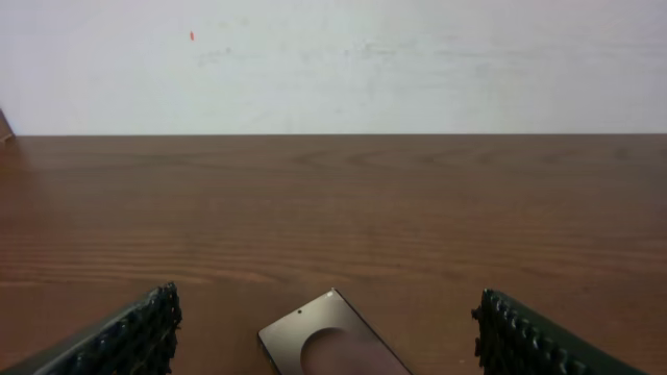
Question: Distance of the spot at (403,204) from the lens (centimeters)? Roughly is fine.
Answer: 43 cm

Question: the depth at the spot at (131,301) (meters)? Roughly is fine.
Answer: 0.29 m

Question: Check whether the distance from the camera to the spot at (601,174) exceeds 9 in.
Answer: yes

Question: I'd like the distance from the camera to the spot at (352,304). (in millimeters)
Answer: 295 mm

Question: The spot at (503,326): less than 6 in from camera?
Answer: yes

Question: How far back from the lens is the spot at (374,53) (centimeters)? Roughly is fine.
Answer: 55 cm

